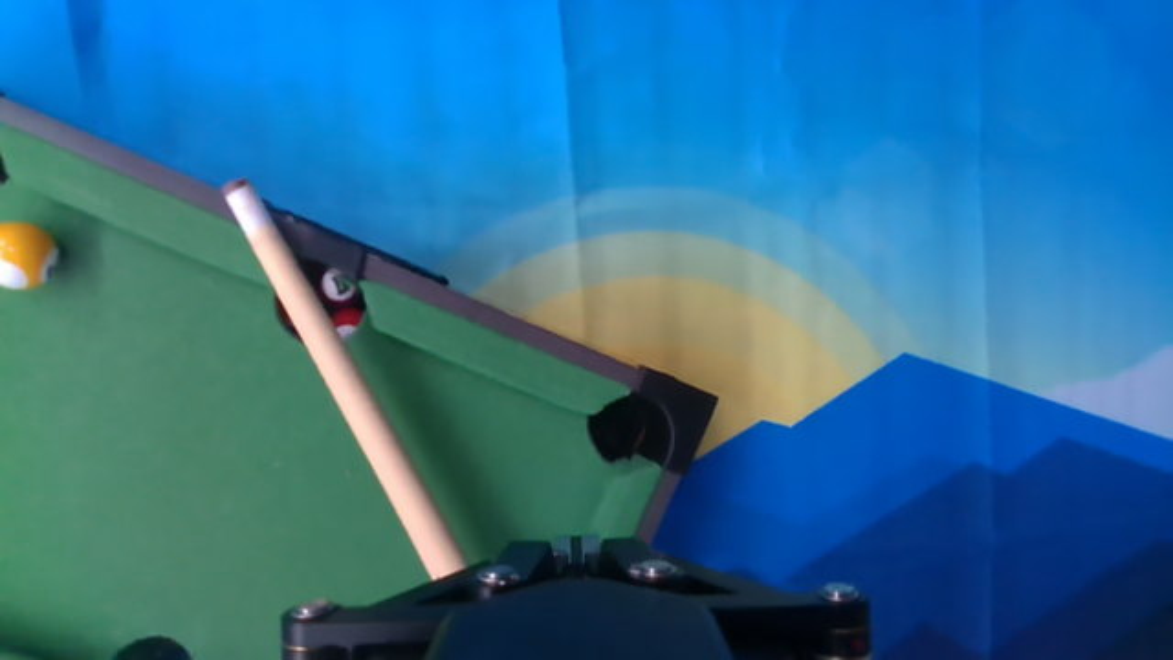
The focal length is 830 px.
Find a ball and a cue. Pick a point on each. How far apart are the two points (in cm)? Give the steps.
Ball: at (30, 253), depth: about 30.9 cm
Cue: at (422, 519), depth: about 32.6 cm
Offset across the image: about 17.6 cm
Depth offset = 32.6 - 30.9 = 1.7 cm
Distance = sqrt(offset across the image^2 + depth offset^2) = sqrt(17.6^2 + 1.7^2) = 17.7 cm
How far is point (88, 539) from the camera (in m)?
0.339
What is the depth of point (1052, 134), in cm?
46.9
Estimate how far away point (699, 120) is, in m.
0.430
